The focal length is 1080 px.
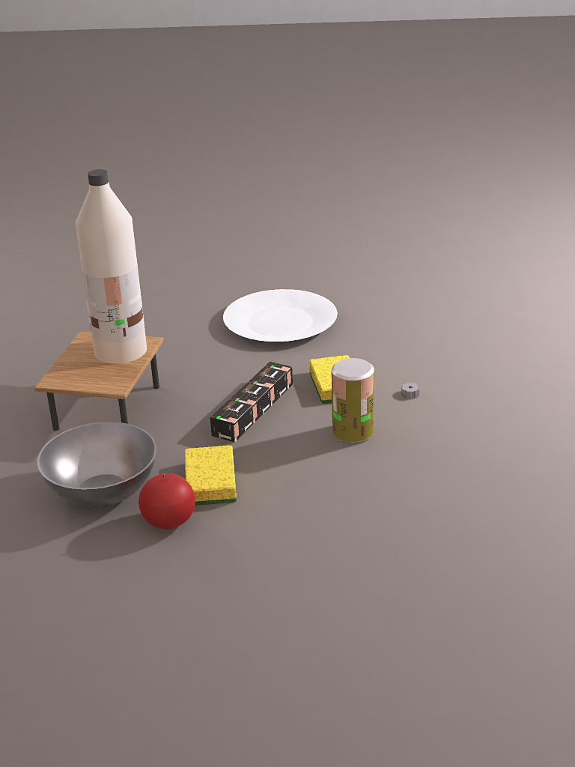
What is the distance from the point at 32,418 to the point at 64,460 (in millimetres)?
196

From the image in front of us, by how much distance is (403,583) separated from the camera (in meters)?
1.422

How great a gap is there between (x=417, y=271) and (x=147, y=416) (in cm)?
73.4

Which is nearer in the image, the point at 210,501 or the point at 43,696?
the point at 43,696

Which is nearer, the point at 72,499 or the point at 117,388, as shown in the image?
the point at 72,499

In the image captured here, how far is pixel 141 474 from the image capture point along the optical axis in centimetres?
154.8

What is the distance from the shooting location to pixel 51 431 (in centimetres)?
177.1

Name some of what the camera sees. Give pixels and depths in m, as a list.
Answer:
- plate (280, 315): 2.088 m
- box (251, 401): 1.757 m

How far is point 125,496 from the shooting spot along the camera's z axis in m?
1.561

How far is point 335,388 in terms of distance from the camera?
1.672 m

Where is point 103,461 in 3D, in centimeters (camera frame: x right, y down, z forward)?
(-28.3, 12.1, 166.5)

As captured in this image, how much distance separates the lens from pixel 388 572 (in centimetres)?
144.2

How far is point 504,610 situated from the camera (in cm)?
137.3

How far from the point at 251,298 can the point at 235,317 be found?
79 millimetres

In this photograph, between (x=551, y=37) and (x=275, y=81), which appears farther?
(x=551, y=37)

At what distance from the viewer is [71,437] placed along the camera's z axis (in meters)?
1.652

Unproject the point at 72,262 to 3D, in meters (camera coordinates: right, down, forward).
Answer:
(-0.468, -0.263, 2.348)

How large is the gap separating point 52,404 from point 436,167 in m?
1.417
